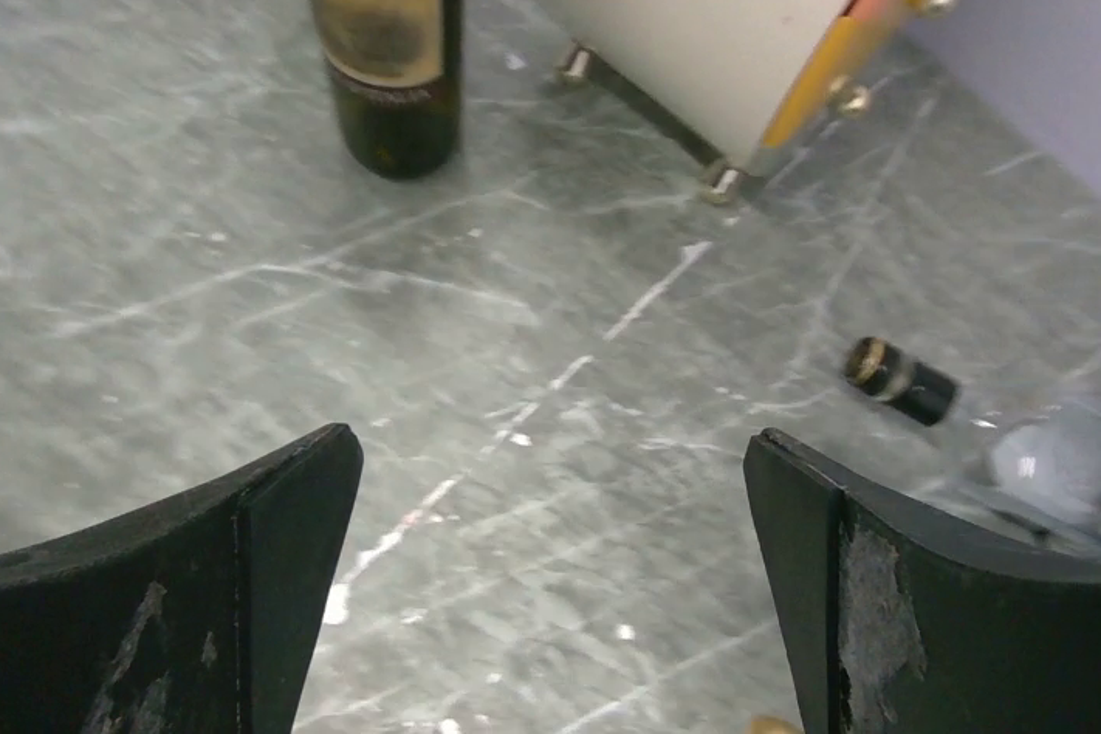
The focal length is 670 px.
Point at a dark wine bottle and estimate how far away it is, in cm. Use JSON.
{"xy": [389, 30], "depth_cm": 29.3}
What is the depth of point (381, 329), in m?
0.373
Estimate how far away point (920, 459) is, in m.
0.402
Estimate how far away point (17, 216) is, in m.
0.360
